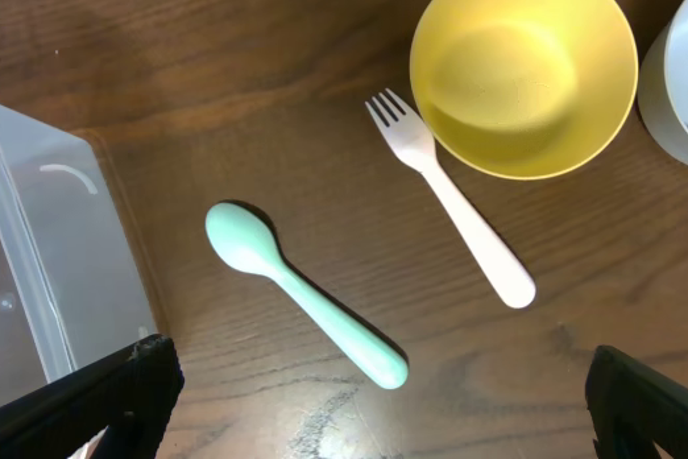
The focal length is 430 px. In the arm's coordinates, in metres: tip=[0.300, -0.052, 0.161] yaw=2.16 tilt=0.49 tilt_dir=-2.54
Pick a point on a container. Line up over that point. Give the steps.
Container: at (54, 306)
Spot straight below the gripper: (380, 293)
Offset right in the image ≈ -0.135 m
Offset up in the image ≈ 0.003 m
Image right, in the arm's axes = (cos(yaw), sin(yaw)) = (cos(2.16), sin(2.16)) = (-0.556, 0.831)
Image up, in the arm's axes = (-sin(yaw), cos(yaw)) = (-0.831, -0.556)
Move = offset right × image right + offset up × image up = -0.135 × (-0.556, 0.831) + 0.003 × (-0.831, -0.556) = (0.073, -0.114) m
Goal = tip + move = (0.300, -0.052) + (0.073, -0.114) = (0.373, -0.166) m
Distance to move = √(0.073² + (-0.114)²) = 0.135 m
Lined up before moving (within 0.02 m)? 0.135 ≥ 0.02, so no
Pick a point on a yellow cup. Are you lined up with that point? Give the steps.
Yellow cup: at (526, 61)
Spot straight below the gripper: (380, 293)
Offset right in the image ≈ 0.091 m
Offset up in the image ≈ 0.145 m
Image right, in the arm's axes = (cos(yaw), sin(yaw)) = (cos(2.16), sin(2.16)) = (-0.556, 0.831)
Image up, in the arm's axes = (-sin(yaw), cos(yaw)) = (-0.831, -0.556)
Move = offset right × image right + offset up × image up = 0.091 × (-0.556, 0.831) + 0.145 × (-0.831, -0.556) = (-0.171, -0.005) m
Goal = tip + move = (0.300, -0.052) + (-0.171, -0.005) = (0.129, -0.057) m
Distance to move = √((-0.171)² + (-0.005)²) = 0.171 m
Lined up (within 0.02 m)? 0.171 ≥ 0.02, so no
